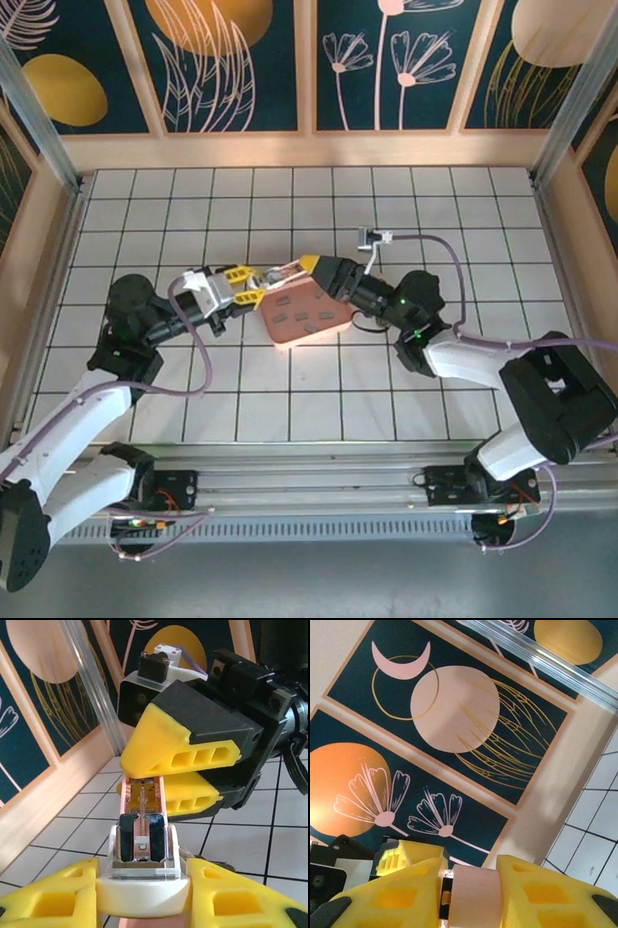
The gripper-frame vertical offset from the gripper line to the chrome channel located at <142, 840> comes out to 0.012m up.
